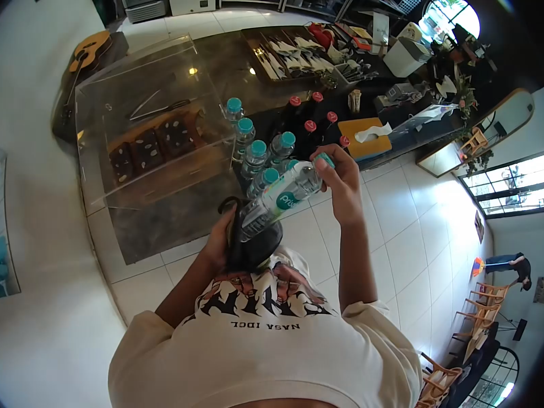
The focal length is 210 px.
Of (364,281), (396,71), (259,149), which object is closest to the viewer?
(364,281)

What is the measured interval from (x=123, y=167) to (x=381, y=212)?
1.912 meters

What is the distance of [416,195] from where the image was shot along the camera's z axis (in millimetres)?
1896

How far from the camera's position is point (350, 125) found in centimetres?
62.1

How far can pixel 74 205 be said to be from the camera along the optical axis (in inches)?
43.69

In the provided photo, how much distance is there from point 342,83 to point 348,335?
0.746 m

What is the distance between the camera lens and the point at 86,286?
2.951ft

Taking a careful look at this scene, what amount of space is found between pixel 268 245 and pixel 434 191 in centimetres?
256.4

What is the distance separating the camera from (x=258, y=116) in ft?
1.894

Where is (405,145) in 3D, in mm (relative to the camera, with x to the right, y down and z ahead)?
(614, -266, 787)

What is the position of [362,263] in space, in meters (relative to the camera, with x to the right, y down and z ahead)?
(0.169, 0.109, 0.348)

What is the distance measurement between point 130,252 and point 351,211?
0.600 metres

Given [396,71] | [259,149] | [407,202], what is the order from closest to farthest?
1. [259,149]
2. [396,71]
3. [407,202]

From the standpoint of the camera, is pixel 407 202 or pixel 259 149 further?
pixel 407 202

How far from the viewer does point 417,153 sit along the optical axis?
1.870 m

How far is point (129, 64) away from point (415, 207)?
8.305 feet

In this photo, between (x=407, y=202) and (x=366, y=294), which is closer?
(x=366, y=294)

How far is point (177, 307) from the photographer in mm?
353

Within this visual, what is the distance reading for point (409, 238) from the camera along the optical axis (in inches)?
70.47

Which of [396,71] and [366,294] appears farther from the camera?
[396,71]

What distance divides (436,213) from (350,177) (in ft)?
8.146

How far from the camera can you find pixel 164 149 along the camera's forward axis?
399 mm

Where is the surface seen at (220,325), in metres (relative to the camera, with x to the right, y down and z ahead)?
(-0.060, 0.148, 0.216)
